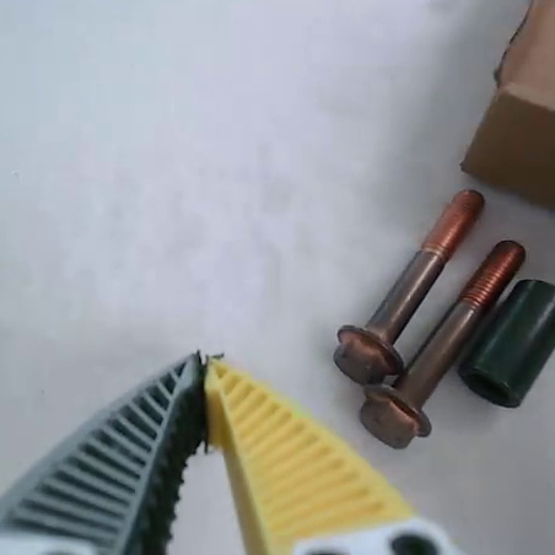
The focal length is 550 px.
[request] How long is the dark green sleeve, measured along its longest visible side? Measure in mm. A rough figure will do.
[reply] 37 millimetres
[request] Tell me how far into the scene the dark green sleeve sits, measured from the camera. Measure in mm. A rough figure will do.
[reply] 148 millimetres
